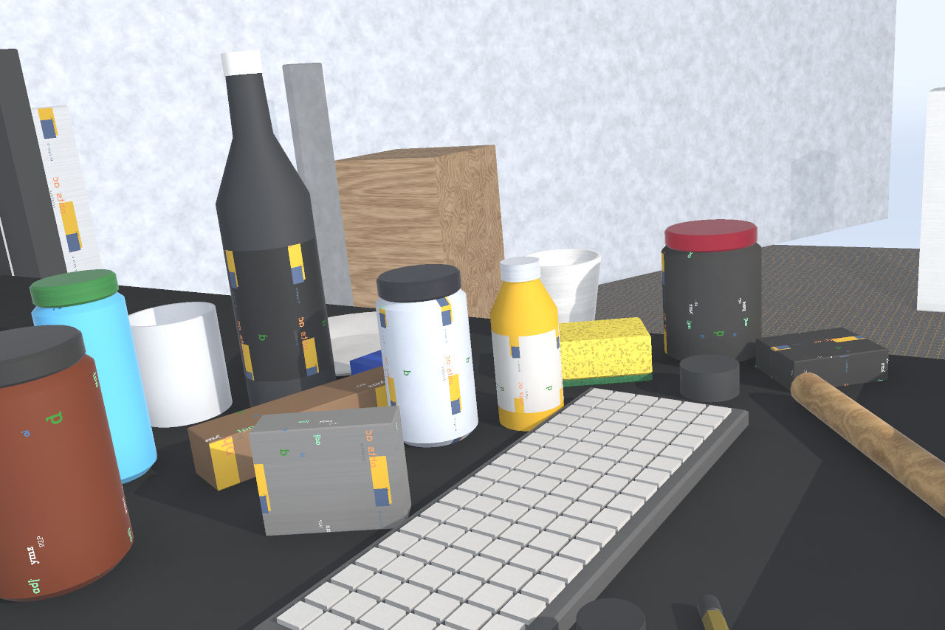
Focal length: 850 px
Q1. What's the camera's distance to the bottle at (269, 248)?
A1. 66.8 cm

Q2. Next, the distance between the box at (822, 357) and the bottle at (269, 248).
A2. 44.6 cm

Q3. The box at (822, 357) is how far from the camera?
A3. 67.2 cm

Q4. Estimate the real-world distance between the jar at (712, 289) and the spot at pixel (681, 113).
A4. 394.5 cm

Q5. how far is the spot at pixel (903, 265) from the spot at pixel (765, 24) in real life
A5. 148.1 cm

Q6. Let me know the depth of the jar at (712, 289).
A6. 72.2 cm

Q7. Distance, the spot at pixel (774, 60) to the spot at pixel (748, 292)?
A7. 440.3 cm

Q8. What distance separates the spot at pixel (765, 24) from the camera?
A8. 457.6 cm

